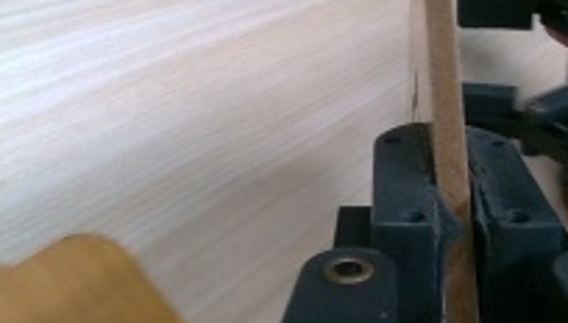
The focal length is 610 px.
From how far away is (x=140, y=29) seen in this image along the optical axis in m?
0.24

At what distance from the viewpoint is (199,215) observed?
0.21 metres

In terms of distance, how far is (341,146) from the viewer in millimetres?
250

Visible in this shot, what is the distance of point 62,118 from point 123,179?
27 mm

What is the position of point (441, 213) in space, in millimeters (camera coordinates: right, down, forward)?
(22, 7, 84)

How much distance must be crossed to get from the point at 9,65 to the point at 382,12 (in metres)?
0.17

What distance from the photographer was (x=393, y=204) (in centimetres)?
8.4

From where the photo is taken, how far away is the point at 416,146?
11.0 cm

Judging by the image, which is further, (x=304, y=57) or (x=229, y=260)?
(x=304, y=57)

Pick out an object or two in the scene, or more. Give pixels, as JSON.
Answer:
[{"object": "board", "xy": [430, 23]}]

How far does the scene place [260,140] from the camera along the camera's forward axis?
0.768 feet

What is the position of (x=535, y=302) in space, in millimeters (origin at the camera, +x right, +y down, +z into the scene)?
(33, 19, 75)

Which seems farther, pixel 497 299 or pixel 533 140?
pixel 533 140

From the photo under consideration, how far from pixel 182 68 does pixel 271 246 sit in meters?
0.08

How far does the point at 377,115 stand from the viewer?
10.58 inches

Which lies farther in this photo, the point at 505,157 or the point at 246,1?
the point at 246,1

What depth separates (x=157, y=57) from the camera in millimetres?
233
